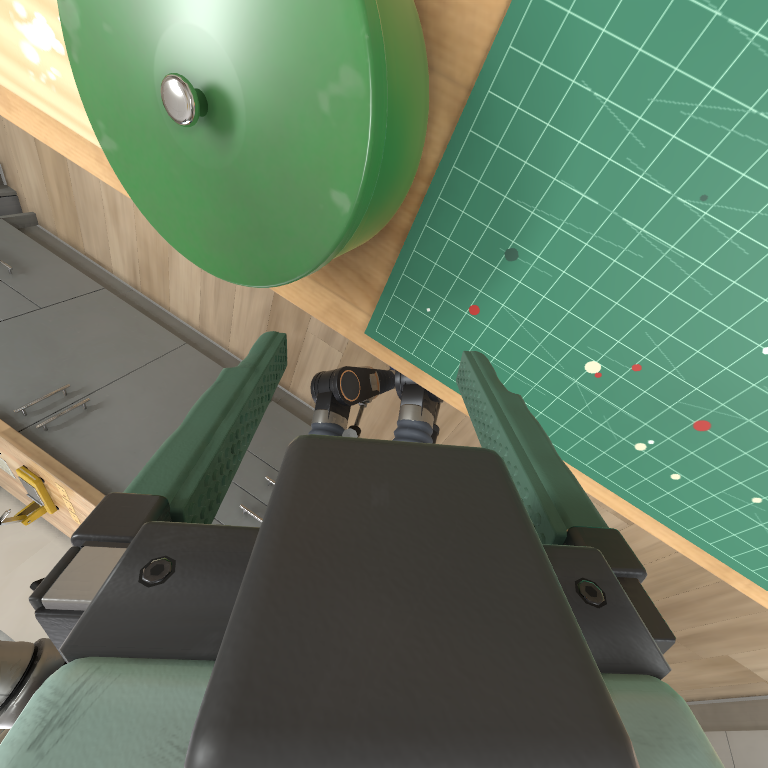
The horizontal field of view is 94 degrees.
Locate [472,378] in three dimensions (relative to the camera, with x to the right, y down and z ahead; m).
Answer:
(0.037, -0.002, 0.149)

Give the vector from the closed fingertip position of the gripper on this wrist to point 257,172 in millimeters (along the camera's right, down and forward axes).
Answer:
(-65, -103, 26)

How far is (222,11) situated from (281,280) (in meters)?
0.122

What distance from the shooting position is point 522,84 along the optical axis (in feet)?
0.644

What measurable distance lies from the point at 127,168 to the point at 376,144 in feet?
0.576

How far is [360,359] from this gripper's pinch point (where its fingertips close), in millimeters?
1344

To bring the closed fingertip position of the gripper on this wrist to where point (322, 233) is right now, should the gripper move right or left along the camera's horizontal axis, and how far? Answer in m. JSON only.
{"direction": "left", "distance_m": 0.030}

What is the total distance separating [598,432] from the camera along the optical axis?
286 mm

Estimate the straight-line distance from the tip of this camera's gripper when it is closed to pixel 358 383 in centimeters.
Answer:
86.9

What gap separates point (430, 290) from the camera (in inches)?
11.04

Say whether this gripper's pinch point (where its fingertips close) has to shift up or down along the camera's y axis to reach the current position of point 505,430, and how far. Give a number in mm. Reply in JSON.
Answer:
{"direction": "down", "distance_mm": 27}

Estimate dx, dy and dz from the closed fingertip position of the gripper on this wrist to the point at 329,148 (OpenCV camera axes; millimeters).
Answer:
(-22, -102, 5)

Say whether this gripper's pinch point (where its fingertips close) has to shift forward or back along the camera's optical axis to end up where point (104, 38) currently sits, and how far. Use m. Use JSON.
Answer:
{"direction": "forward", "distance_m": 0.022}

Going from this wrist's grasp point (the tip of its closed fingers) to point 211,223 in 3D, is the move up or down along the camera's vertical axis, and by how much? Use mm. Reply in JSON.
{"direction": "up", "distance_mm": 90}

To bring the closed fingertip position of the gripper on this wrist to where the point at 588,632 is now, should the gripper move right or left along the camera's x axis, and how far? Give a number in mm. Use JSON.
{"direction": "right", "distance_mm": 34}

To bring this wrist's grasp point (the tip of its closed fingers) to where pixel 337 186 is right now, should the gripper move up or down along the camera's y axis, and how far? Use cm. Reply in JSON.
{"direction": "up", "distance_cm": 8.8}

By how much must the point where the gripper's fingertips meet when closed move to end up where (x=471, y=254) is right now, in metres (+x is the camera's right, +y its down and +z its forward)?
(0.067, -0.080, 0.086)

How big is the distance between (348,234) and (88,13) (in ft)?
0.573

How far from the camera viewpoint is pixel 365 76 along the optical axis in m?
0.153

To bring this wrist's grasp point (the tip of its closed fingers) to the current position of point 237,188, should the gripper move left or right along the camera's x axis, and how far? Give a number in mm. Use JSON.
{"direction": "left", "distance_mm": 80}
